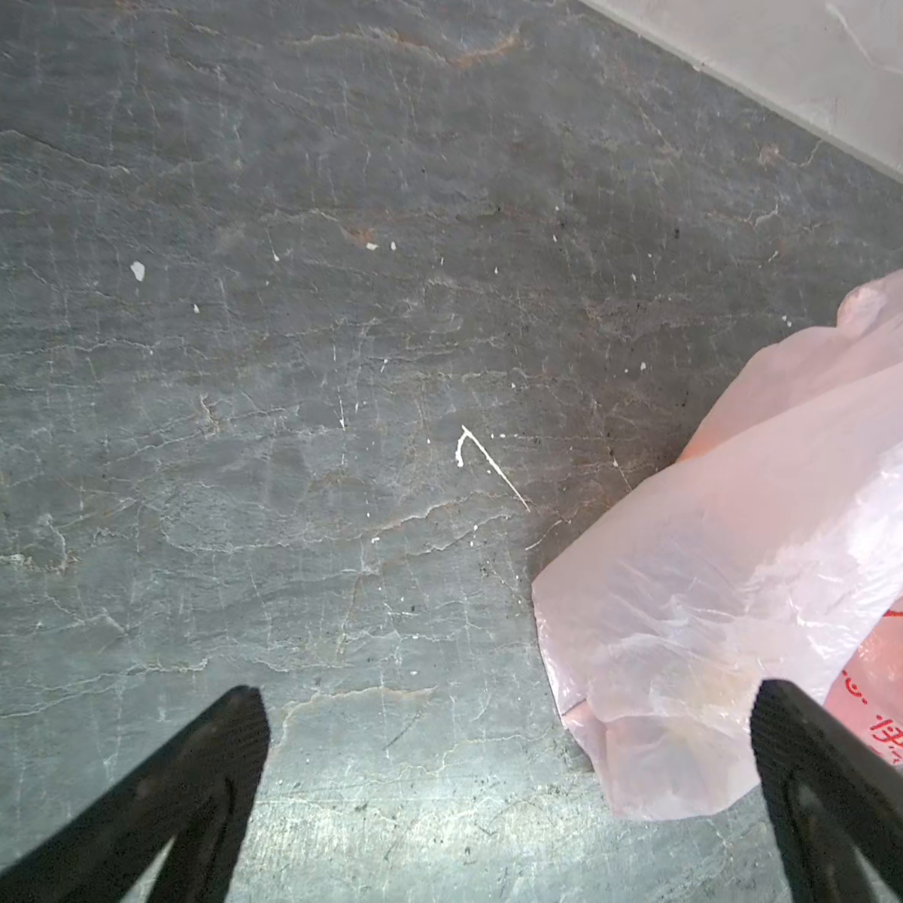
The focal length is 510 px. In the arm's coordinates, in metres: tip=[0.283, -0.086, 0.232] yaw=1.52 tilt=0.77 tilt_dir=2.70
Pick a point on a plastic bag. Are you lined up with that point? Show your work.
Plastic bag: pixel (850, 465)
Going straight down, the gripper lands at: (372, 613)
Error right in the image ~ 0.107 m
Error up in the image ~ 0.051 m
Image right, in the arm's axes = (cos(yaw), sin(yaw)) = (cos(1.52), sin(1.52)) = (0.051, 0.999)
Image up, in the arm's axes = (-sin(yaw), cos(yaw)) = (-0.999, 0.051)
Move = error right * image right + error up * image up = 0.107 * (0.051, 0.999) + 0.051 * (-0.999, 0.051) = (-0.045, 0.109) m
Goal = tip + move = (0.283, -0.086) + (-0.045, 0.109) = (0.238, 0.023) m
Distance to move = sqrt((-0.045)**2 + 0.109**2) = 0.118 m
Lined up (within 0.02 m)? 0.118 >= 0.02, so no
